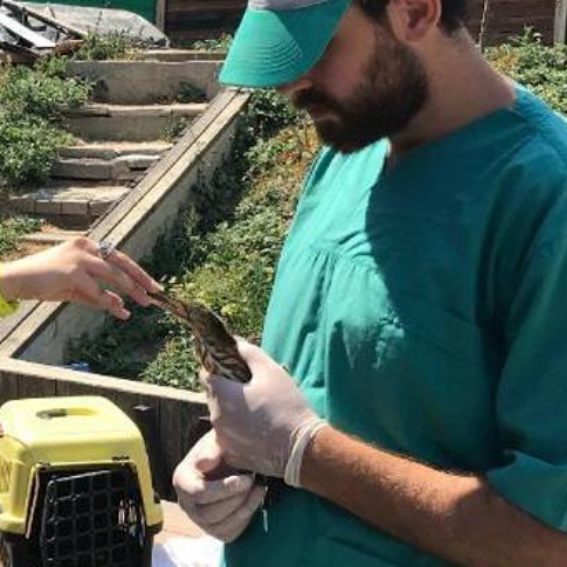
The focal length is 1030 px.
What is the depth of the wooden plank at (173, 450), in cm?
360.6
